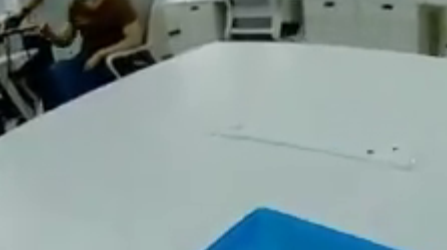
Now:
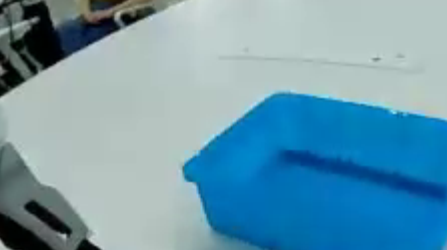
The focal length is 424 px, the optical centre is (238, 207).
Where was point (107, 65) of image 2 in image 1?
[95, 125]
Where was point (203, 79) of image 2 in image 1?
[190, 159]
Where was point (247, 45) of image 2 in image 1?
[239, 120]
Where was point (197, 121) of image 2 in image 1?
[178, 214]
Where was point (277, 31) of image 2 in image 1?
[272, 105]
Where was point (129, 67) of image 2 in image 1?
[116, 132]
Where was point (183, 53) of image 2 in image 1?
[173, 122]
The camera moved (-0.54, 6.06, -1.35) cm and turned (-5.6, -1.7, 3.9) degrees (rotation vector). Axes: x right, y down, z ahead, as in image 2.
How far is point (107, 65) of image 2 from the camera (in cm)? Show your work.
Match in image 1: (95, 125)
Lens distortion: too large to triangulate
Depth by eye ≈ 68.9 cm
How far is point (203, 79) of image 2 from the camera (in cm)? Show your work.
Match in image 1: (190, 159)
Lens distortion: too large to triangulate
Depth by eye ≈ 53.5 cm
